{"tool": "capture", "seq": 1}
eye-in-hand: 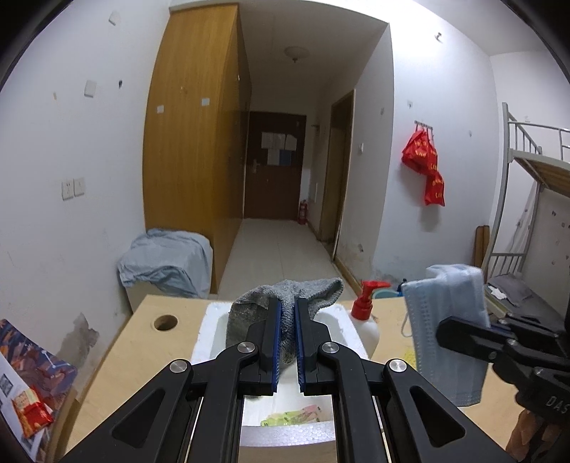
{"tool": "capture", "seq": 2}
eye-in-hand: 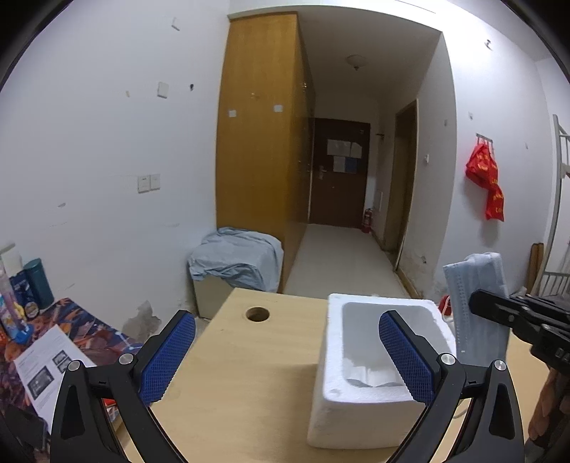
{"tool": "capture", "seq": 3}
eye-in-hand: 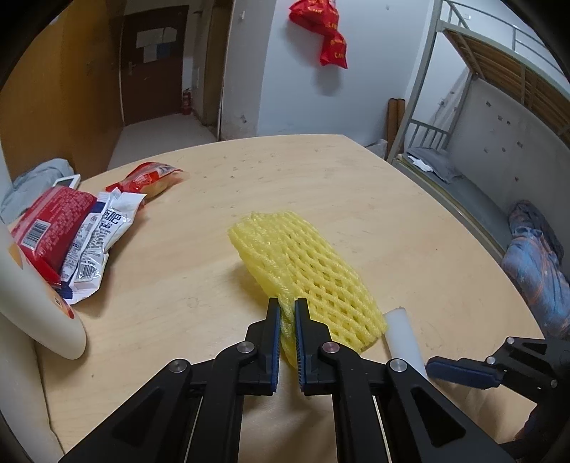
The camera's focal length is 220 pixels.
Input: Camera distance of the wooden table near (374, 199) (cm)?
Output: 25.4 cm.
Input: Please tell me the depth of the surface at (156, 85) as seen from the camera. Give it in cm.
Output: 228.3 cm.
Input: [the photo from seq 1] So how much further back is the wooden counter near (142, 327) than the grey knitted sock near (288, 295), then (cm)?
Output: 26.4 cm.
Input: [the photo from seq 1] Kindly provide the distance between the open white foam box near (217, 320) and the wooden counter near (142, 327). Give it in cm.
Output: 30.5 cm.
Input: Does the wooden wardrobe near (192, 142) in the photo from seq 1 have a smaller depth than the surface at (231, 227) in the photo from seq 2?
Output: Yes.
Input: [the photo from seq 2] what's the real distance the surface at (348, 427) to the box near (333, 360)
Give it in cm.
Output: 8.7 cm.
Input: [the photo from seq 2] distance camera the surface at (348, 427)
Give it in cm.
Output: 17.0 cm.
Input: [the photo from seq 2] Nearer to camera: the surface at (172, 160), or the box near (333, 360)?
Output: The box near (333, 360).
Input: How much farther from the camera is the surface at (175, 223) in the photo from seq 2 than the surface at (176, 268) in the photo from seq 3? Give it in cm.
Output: 106.8 cm.
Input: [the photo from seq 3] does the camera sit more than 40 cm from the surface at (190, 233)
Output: No.
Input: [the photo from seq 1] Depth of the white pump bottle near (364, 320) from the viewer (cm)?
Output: 27.2 cm.
